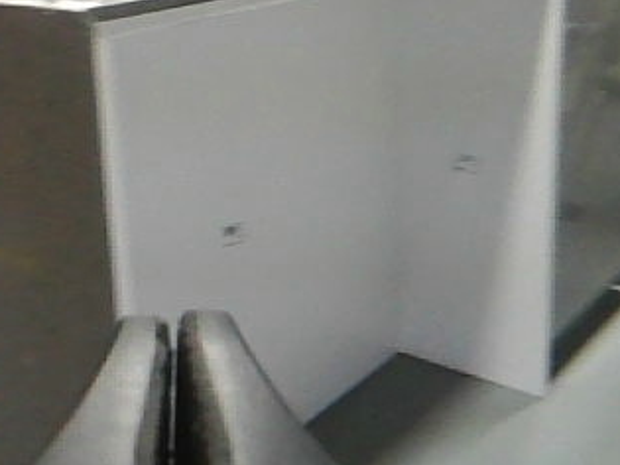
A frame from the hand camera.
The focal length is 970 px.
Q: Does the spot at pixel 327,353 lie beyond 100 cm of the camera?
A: Yes.
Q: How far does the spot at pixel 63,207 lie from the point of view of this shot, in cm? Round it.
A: Roughly 95 cm.
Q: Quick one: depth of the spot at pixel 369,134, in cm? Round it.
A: Roughly 191 cm.
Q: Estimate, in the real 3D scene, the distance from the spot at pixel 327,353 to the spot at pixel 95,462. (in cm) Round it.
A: Roughly 184 cm.
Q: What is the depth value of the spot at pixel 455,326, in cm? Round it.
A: Roughly 212 cm.
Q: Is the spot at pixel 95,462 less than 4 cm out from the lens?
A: No.
